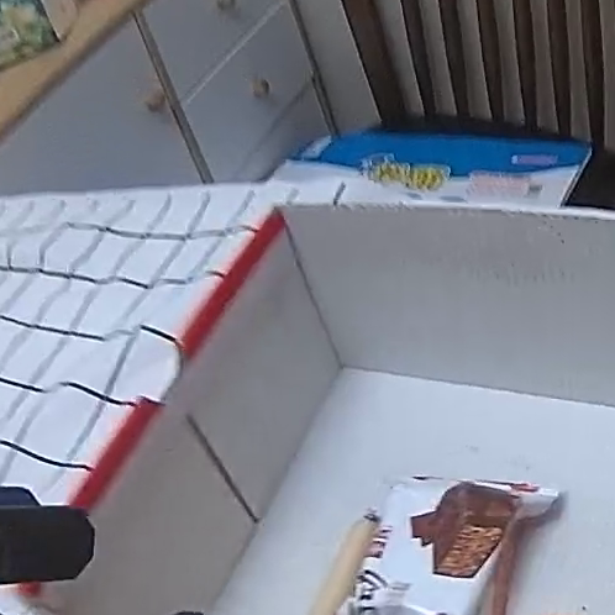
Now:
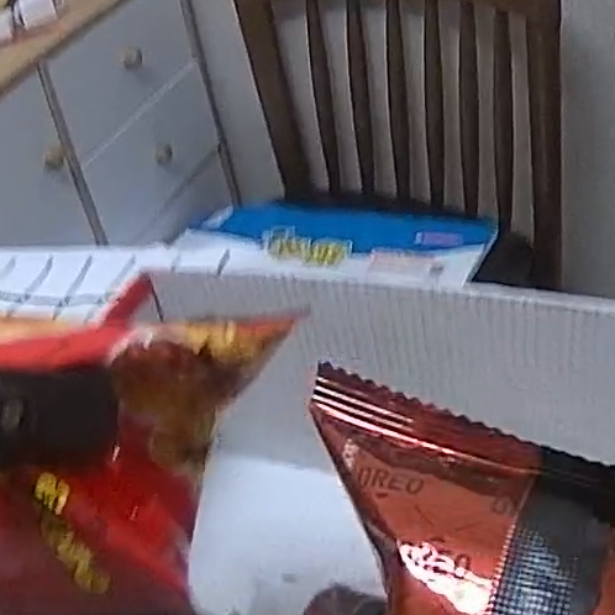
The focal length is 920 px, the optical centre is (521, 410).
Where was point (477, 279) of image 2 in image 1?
[572, 200]
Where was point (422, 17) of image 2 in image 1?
out of view
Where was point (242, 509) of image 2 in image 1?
[374, 419]
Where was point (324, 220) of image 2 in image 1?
[421, 145]
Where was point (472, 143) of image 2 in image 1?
[562, 66]
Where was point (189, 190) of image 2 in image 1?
[286, 122]
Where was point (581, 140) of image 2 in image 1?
out of view
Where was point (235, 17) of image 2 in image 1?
out of view
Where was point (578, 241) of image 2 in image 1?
out of view
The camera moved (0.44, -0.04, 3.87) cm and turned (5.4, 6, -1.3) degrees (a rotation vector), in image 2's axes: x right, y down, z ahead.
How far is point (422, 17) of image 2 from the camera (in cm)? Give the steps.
Same point in image 1: out of view, so can't triangulate
Depth ≈ 100.2 cm
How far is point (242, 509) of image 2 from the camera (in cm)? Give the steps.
Same point in image 1: (374, 419)
Lens distortion: too large to triangulate
Depth ≈ 38.3 cm
